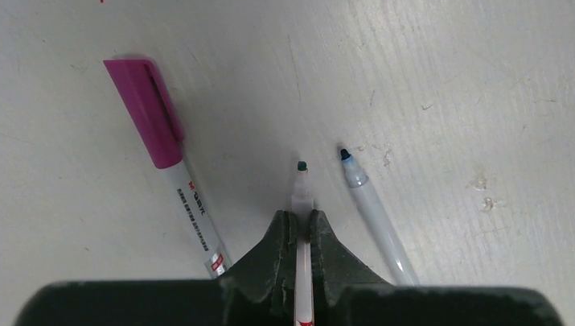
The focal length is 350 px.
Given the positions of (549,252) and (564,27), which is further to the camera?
(549,252)

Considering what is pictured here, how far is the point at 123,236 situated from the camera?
16.1 centimetres

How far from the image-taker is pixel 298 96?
132 millimetres

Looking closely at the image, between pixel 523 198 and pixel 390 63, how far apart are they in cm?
8.6

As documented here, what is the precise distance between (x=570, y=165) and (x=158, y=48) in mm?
171

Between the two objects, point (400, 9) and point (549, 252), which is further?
point (549, 252)

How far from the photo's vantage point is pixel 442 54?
0.124 metres

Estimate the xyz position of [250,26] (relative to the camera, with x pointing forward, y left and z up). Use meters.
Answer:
(0.123, 0.013, 0.047)

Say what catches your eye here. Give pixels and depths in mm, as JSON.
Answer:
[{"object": "magenta cap", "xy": [145, 112], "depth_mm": 127}, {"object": "thin white pen", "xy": [301, 187], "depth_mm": 145}, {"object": "grey pen", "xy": [374, 216], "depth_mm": 147}]

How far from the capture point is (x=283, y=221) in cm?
12.2

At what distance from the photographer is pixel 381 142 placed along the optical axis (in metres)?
0.138

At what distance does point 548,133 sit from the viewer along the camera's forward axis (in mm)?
133

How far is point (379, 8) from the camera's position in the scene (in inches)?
4.67

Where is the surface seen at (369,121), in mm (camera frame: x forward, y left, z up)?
(135, -32, 16)

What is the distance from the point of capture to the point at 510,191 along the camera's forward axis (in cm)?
14.5

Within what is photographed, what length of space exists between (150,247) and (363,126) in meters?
0.110

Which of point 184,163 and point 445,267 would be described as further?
point 445,267

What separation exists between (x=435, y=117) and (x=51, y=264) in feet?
0.609
